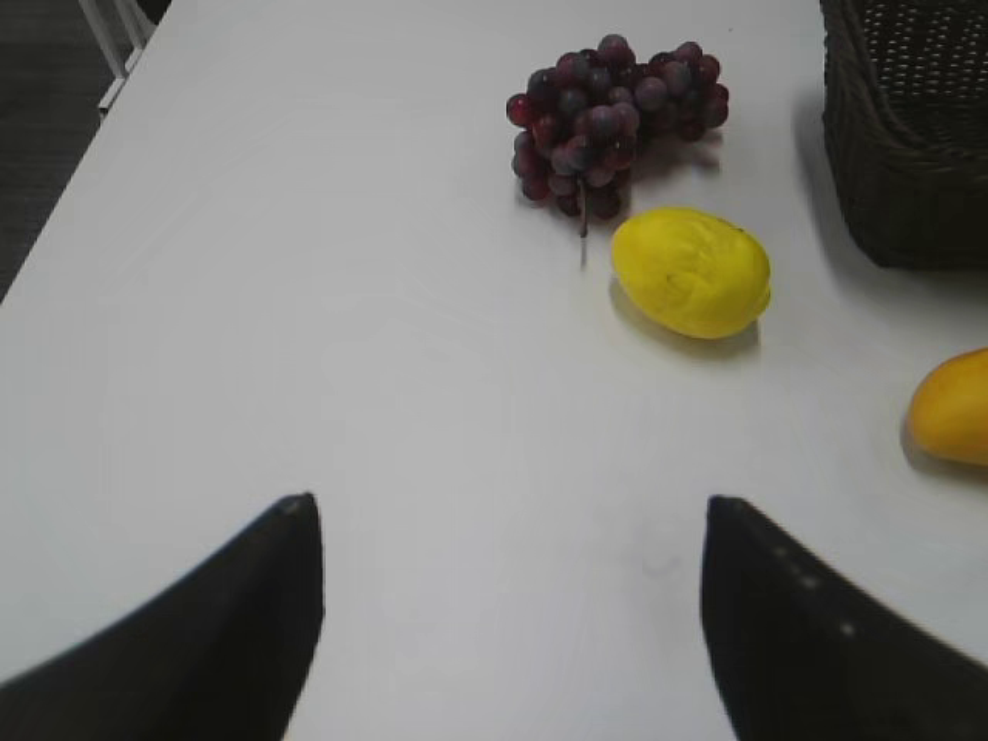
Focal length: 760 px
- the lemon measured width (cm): 8.6
